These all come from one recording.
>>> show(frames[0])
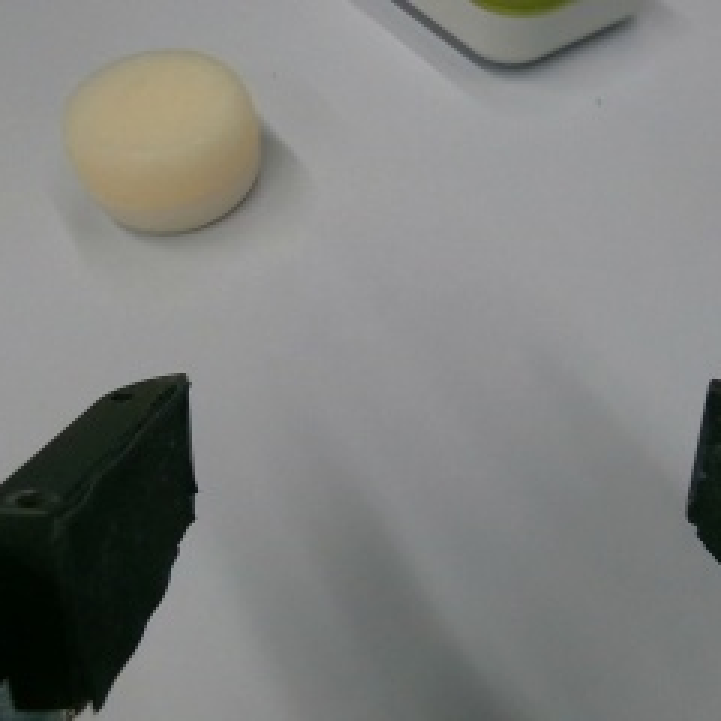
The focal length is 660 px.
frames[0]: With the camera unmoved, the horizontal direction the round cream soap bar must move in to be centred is right.
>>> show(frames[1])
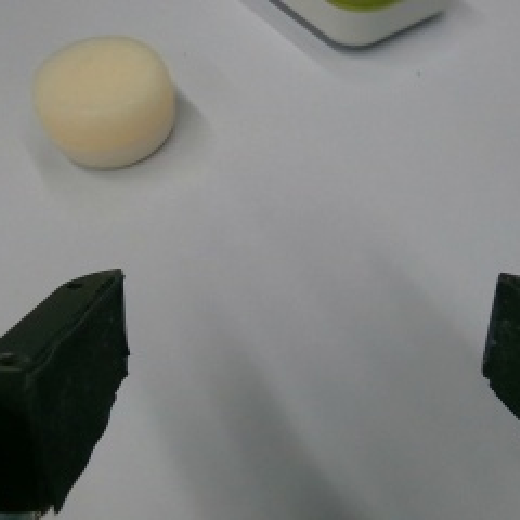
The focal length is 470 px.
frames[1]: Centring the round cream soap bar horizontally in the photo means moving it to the right.
